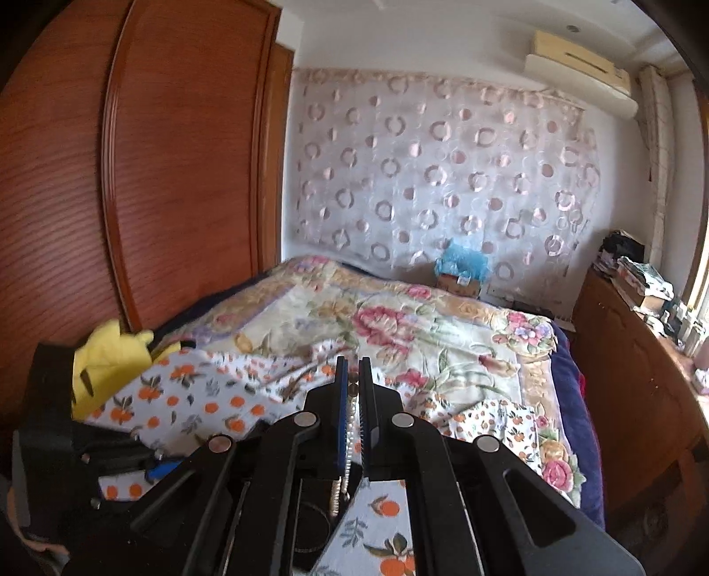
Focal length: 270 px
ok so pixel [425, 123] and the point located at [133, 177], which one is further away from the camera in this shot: Pixel [425, 123].
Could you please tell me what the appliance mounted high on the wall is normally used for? Cooling the room's air
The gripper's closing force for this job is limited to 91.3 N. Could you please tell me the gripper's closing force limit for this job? The gripper's closing force limit is 91.3 N.
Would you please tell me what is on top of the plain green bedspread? The bedspread isn't plain green; it's floral.
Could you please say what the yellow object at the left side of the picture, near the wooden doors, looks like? It looks like a yellow plush toy.
